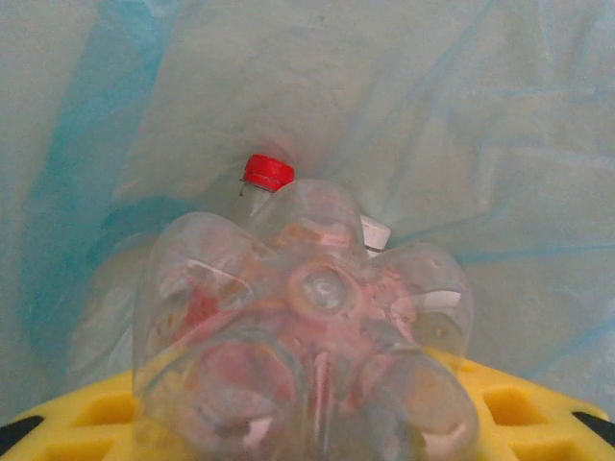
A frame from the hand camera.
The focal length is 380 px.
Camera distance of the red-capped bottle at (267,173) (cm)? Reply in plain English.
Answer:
The red-capped bottle at (267,173) lies at roughly 22.7 cm from the camera.
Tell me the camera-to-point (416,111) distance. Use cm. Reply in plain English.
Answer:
From the lens, point (416,111) is about 18.3 cm away.
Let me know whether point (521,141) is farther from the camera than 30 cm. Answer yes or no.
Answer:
no
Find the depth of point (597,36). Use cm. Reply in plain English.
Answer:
Seen from the camera, point (597,36) lies at a depth of 12.4 cm.
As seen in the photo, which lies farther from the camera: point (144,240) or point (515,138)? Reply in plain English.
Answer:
In this photo, of point (144,240) and point (515,138), the more distant one is point (144,240).
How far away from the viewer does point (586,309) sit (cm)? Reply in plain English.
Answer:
Point (586,309) sits 14.4 cm from the camera.
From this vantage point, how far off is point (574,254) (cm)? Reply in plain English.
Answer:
The estimated depth of point (574,254) from the camera is 14.8 cm.
